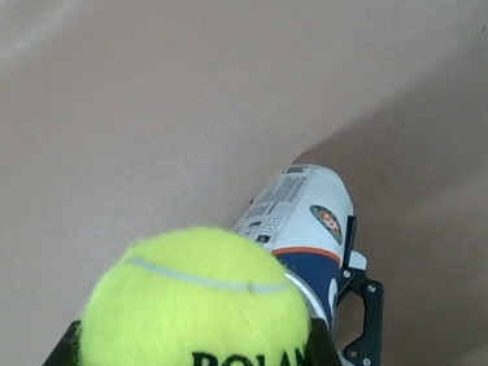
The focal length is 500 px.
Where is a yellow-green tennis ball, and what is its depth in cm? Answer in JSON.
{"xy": [195, 332], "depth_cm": 12.1}
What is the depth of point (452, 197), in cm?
38.9
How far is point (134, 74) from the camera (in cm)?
44.2
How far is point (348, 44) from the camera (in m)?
0.387
